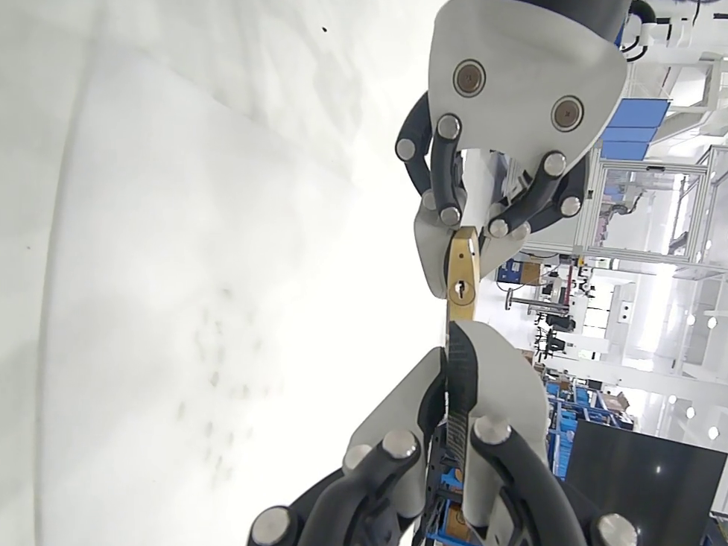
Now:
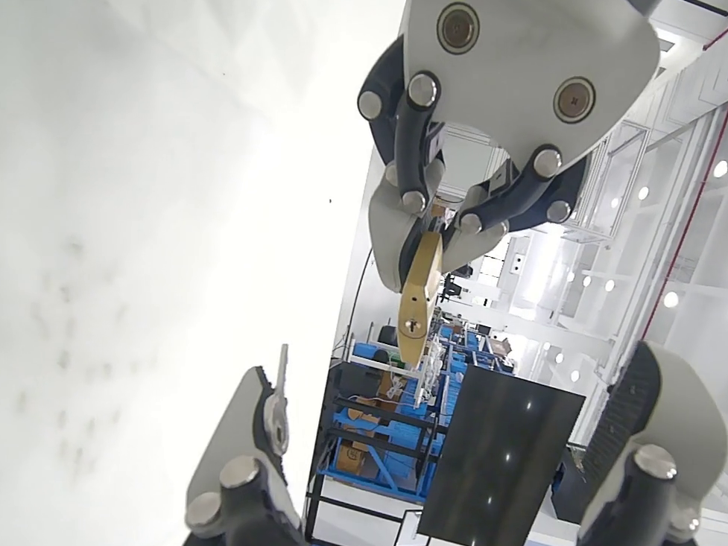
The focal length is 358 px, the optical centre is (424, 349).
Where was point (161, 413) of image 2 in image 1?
[283, 435]
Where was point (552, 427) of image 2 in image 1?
[690, 494]
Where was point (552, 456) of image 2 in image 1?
[693, 528]
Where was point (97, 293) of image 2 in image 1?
[241, 329]
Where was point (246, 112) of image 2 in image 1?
[349, 187]
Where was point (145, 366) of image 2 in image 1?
[273, 392]
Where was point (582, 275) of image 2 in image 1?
[705, 317]
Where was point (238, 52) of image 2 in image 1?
[341, 143]
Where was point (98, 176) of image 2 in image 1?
[244, 240]
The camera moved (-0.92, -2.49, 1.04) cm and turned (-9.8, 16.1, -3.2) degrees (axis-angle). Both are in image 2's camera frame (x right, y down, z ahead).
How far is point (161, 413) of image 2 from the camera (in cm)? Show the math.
Match in image 1: (283, 435)
Lens distortion: too large to triangulate
Estimated depth: about 20.3 cm
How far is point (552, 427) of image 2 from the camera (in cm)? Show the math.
Match in image 1: (690, 494)
Lens distortion: too large to triangulate
Estimated depth: about 229.4 cm
